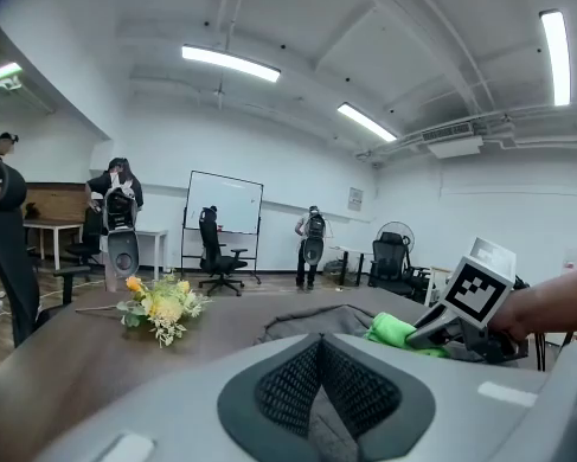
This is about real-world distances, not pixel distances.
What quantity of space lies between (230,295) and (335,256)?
2.551m

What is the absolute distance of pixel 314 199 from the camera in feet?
12.045

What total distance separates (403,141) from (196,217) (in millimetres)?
3884

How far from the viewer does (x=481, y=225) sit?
1.911 m

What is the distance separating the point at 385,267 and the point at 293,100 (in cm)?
306.8

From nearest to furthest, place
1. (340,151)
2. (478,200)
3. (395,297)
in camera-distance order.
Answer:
(395,297)
(478,200)
(340,151)

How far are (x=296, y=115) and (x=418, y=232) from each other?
3258 mm

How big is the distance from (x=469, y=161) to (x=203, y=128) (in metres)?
4.713

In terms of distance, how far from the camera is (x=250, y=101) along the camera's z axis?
272.5cm

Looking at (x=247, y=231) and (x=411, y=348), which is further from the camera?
(x=247, y=231)

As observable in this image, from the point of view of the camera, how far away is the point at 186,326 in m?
0.357

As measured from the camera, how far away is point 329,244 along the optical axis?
3871 mm

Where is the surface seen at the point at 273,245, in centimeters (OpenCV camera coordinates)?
(-30.2, 28.3, 348.0)

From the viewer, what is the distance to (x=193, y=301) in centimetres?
40.9

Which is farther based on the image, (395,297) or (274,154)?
(274,154)

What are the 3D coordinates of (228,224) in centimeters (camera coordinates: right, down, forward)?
(-97.0, -11.1, 287.3)

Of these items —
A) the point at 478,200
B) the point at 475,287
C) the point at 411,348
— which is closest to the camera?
the point at 475,287

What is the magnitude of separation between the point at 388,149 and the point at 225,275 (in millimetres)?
3907

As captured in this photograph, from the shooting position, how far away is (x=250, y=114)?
3.098 m

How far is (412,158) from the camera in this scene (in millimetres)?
3290

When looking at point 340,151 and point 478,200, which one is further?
point 340,151

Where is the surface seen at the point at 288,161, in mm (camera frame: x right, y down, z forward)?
(-20, -1352, 3429)

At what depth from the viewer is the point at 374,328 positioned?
254mm
